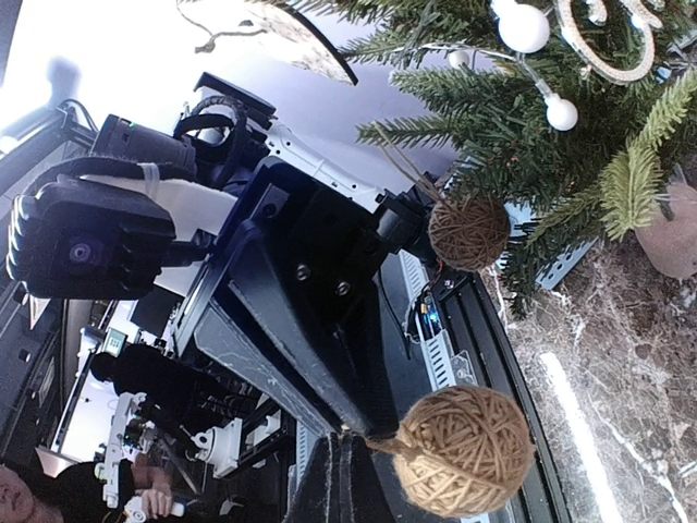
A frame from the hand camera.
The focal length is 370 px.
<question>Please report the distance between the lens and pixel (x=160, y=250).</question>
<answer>117 mm.</answer>
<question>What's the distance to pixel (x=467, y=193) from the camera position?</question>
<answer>157 mm.</answer>
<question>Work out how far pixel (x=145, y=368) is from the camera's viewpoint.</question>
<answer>2530 mm.</answer>
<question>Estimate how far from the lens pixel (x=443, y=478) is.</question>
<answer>107 mm.</answer>
